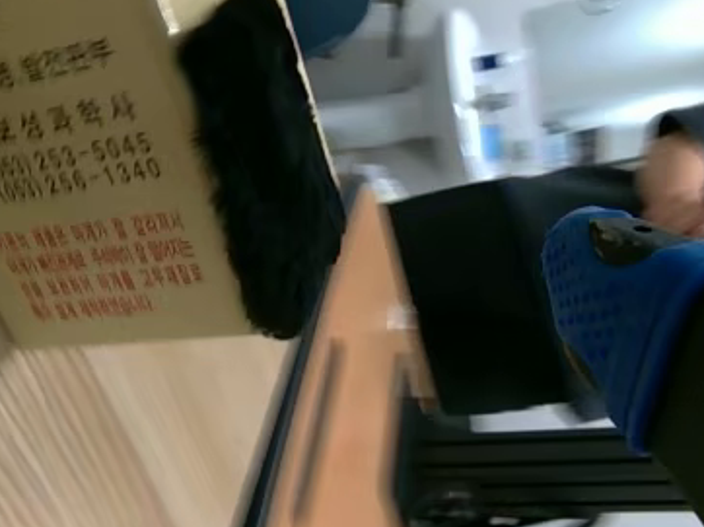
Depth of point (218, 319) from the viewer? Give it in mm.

It's roughly 242 mm from the lens.

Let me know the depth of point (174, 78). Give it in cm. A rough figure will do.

I'd estimate 20 cm.

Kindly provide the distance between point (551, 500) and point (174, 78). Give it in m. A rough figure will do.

roughly 0.75 m

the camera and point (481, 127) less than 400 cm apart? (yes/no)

Yes.

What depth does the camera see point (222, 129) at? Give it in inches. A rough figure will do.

Looks like 8 in.

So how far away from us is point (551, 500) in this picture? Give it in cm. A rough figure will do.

The camera is 84 cm from point (551, 500).

